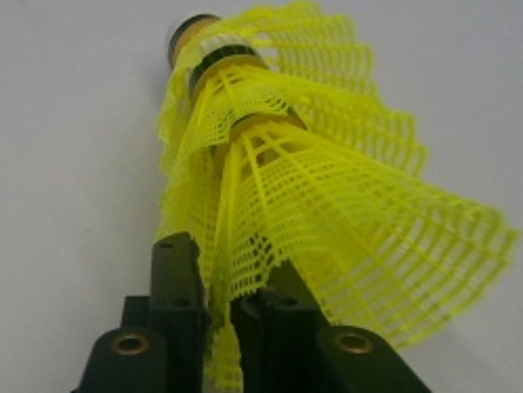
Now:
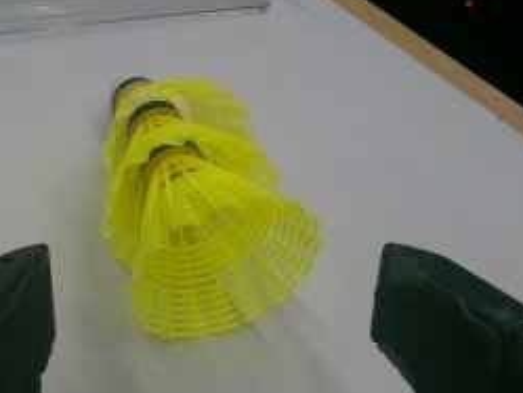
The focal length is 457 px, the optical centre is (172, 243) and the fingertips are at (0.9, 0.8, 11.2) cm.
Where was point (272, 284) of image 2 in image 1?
[406, 315]
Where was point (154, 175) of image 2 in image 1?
[232, 153]
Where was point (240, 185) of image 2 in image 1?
[371, 177]
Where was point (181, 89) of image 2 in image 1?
[266, 25]
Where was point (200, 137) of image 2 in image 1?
[298, 96]
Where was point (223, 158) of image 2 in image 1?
[331, 126]
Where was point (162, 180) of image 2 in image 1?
[246, 161]
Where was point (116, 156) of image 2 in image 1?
[177, 127]
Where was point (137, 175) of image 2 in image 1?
[206, 152]
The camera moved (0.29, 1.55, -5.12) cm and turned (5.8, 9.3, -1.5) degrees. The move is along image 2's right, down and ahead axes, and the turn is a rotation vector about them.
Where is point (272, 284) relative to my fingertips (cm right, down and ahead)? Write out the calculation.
Match in image 1: (406, 315)
Lens distortion: small
Corrected for the turn = (406, 315) rotated by (-5.8, -9.3, 1.5) degrees = (320, 362)
Shift in y = 362 - 284 = 78 px
Pixels from centre = 362 - 243 = 119 px
Depth = (focal length × move down - pixels from centre × move ahead) / shift = (457 × 1.55 - 119 × (-5.12)) / 78 = (708.35 - (-609.28)) / 78 = 1317.63 / 78 = 16.9 cm
Right of the camera = (x - centre x) × depth / focal length = (272 - 172) × 16.9 / 457 = 3.7 cm
Down from the camera = (y - centre y) × depth / focal length = (284 - 243) × 16.9 / 457 = 1.5 cm
From the fingertips = (right, down, depth) - fingertips = (3.7, 1.5, 16.9) - (0.9, 0.8, 11.2) = (2.8, 0.7, 5.7) cm
Would closing now pinch that exact spot? no
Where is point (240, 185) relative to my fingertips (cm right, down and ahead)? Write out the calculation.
Match in image 1: (371, 177)
Lens distortion: small
Corrected for the turn = (371, 177) rotated by (-5.8, -9.3, 1.5) degrees = (288, 230)
Shift in x = 288 - 240 = 48 px
Pixels from centre = 288 - 172 = 116 px
Depth = (focal length × move right - pixels from centre × move ahead) / shift = (457 × 0.29 - 116 × (-5.12)) / 48 = (132.53 - (-593.92)) / 48 = 726.45 / 48 = 15.1 cm
Right of the camera = (x - centre x) × depth / focal length = (240 - 172) × 15.1 / 457 = 2.2 cm
Down from the camera = (y - centre y) × depth / focal length = (185 - 243) × 15.1 / 457 = -1.9 cm
From the fingertips = (right, down, depth) - fingertips = (2.2, -1.9, 15.1) - (0.9, 0.8, 11.2) = (1.3, -2.7, 3.9) cm
Would closing now pinch that exact spot? no
